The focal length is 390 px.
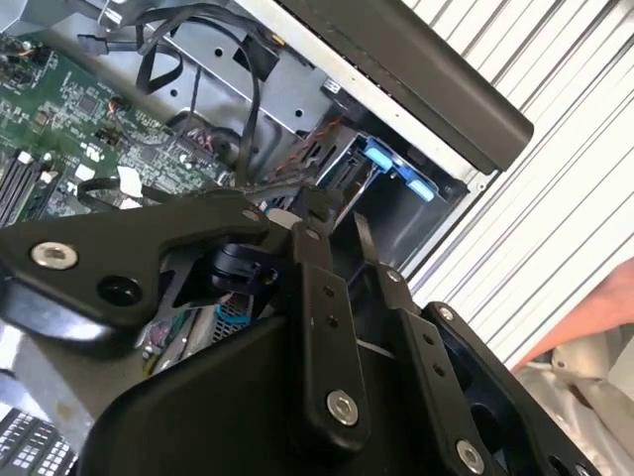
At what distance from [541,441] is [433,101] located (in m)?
0.156

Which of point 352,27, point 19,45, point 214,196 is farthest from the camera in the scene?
point 19,45

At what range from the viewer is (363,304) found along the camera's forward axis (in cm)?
12.0

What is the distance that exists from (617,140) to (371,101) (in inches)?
13.28

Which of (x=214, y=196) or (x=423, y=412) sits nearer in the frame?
(x=423, y=412)

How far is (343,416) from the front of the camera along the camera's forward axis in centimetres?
6.3

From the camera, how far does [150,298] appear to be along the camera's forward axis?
68mm

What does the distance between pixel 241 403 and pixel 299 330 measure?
0.061 ft

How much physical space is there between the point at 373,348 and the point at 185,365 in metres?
0.045

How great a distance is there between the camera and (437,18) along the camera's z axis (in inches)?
13.05

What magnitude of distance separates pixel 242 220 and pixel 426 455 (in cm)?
7.2

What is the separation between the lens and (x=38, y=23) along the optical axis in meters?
0.240

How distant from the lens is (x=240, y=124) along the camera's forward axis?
13.39 inches

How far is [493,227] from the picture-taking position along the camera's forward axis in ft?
1.345

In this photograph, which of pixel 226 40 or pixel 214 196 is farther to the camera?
pixel 226 40

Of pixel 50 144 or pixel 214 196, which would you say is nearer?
pixel 214 196

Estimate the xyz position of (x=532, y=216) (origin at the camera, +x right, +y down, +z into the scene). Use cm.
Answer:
(22.7, -2.2, 40.8)

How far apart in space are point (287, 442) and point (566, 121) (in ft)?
1.393

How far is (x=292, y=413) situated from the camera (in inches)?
2.54

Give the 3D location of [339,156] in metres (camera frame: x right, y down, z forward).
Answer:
(0.012, -0.044, 0.212)

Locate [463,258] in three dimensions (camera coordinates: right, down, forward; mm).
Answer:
(158, 22, 420)

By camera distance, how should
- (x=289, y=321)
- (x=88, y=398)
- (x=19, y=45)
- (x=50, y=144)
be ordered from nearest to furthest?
(x=88, y=398) < (x=289, y=321) < (x=19, y=45) < (x=50, y=144)

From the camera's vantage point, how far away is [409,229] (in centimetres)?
25.6
